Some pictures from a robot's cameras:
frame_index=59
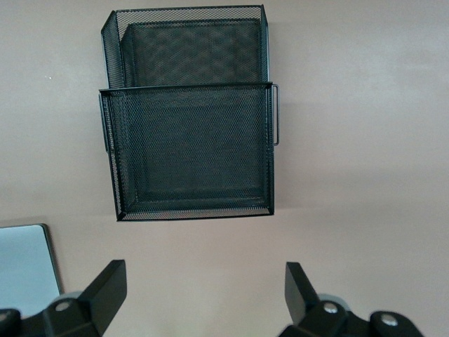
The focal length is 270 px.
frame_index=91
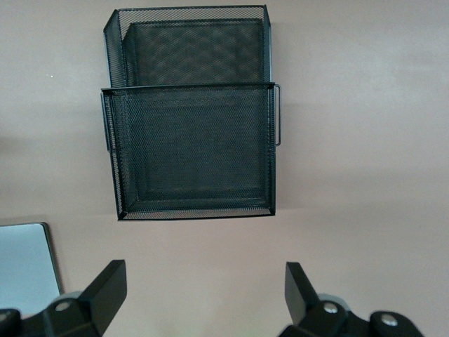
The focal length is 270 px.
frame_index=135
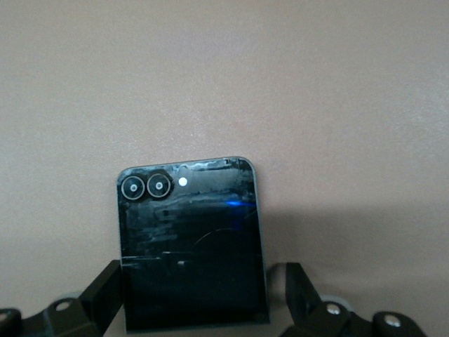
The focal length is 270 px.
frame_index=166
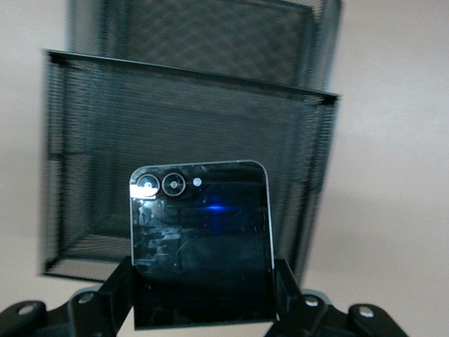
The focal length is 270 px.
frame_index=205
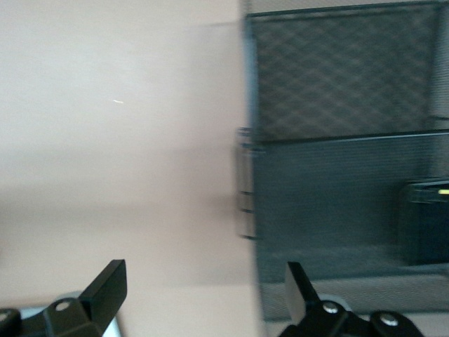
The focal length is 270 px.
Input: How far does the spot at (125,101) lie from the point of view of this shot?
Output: 352 millimeters.
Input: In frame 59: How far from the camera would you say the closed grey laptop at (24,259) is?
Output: 588 millimeters.
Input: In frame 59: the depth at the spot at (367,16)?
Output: 506 millimeters.
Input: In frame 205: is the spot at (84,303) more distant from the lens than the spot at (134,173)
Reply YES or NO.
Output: NO.
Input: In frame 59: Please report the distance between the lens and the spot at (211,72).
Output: 522 millimeters.
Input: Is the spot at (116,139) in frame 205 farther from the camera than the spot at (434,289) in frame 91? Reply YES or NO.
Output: NO.
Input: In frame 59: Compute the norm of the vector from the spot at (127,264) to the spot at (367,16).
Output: 704 millimeters.
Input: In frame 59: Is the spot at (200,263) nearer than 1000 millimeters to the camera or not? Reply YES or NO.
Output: YES.
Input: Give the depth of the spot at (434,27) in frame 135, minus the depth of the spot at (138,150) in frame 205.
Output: -218 millimeters.
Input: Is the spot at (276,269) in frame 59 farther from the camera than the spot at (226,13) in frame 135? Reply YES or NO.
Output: YES.
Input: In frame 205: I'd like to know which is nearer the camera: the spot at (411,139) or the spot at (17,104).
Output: The spot at (411,139).
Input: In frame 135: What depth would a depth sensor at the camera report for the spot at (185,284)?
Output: 131 millimeters.
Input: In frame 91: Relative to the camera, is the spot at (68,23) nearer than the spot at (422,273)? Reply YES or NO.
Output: YES.
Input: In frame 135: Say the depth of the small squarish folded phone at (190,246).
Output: 133 millimeters.
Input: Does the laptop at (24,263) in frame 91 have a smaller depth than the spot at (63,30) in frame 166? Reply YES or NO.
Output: NO.
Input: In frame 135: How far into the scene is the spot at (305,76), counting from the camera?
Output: 151 millimeters.
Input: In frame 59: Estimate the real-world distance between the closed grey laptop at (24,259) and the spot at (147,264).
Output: 267 millimeters.
